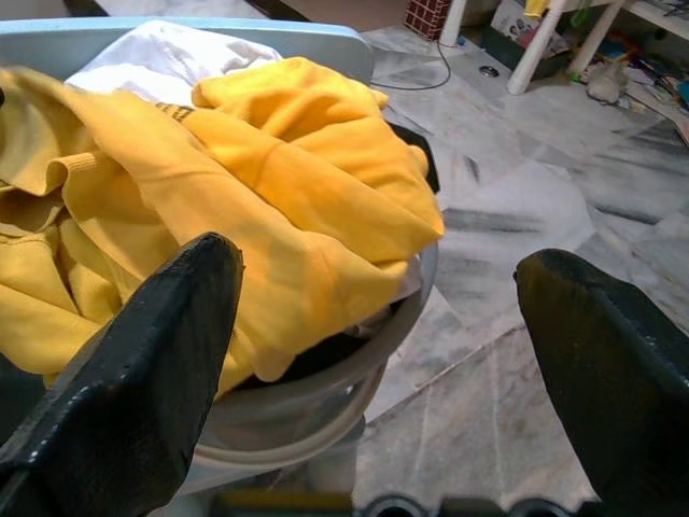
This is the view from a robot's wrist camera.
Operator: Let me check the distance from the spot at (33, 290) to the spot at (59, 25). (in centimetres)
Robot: I'd say 29.9 centimetres.
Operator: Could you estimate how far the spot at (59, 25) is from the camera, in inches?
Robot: That's 15.5 inches.
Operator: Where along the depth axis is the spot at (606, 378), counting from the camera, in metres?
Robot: Looks like 0.070 metres.
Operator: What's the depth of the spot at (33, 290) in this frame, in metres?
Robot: 0.227 metres.
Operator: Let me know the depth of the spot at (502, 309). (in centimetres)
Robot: 104.6 centimetres or so.
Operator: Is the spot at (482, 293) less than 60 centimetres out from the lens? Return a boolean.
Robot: false
